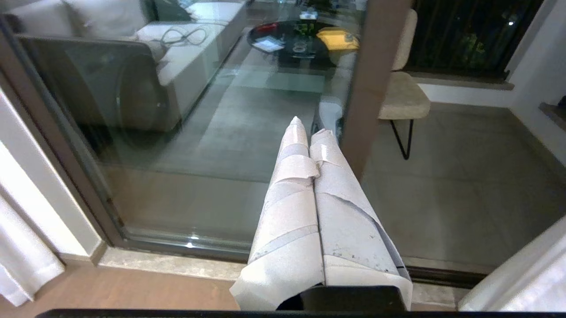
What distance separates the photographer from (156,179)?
3.192 ft

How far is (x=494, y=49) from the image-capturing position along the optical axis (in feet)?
6.576

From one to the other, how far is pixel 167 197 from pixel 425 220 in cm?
120.8

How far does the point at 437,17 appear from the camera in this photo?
190.7cm

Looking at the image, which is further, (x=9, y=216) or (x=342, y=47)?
(x=9, y=216)

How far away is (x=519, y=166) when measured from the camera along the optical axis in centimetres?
172.2

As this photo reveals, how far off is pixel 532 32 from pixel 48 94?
2.647 m

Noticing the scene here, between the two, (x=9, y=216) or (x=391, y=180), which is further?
(x=391, y=180)

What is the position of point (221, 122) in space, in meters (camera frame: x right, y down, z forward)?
(-0.172, -0.119, 0.784)

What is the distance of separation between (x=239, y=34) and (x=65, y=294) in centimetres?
120.6

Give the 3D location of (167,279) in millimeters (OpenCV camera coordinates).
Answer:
(-473, 460, 1153)

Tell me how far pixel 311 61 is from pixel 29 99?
771mm

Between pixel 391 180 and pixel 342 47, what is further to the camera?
pixel 391 180

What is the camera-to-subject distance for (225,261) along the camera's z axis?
1213mm

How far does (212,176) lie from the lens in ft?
3.055

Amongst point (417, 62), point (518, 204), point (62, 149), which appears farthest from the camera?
point (417, 62)

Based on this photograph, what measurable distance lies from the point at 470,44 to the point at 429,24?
347 mm

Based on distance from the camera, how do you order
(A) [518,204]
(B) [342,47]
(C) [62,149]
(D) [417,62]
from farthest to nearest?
1. (D) [417,62]
2. (A) [518,204]
3. (C) [62,149]
4. (B) [342,47]

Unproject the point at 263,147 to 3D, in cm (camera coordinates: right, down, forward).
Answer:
(-5.8, -5.3, 82.0)

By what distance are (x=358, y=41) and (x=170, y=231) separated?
1.006 metres

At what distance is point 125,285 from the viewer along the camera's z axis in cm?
113.2

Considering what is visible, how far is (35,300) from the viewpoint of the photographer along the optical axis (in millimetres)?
1102

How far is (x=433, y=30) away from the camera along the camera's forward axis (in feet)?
6.450
